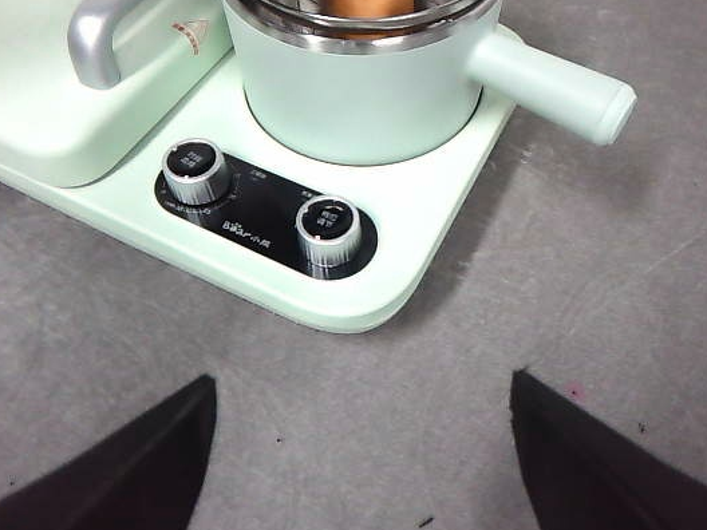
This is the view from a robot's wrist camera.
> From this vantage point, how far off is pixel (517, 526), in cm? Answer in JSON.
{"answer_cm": 30.0}
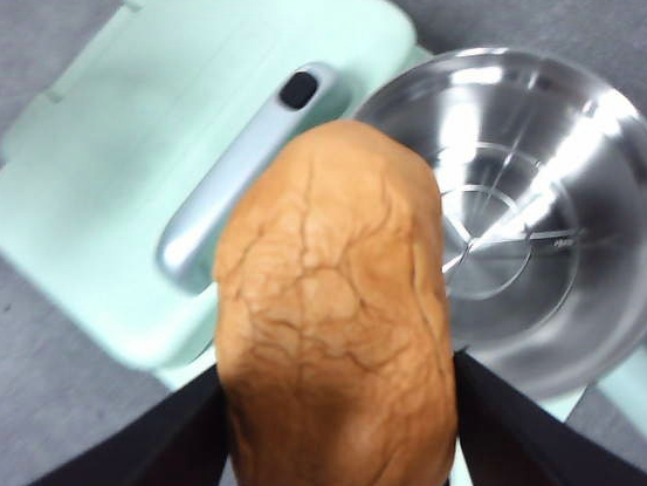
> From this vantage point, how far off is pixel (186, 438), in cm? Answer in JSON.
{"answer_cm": 9.2}
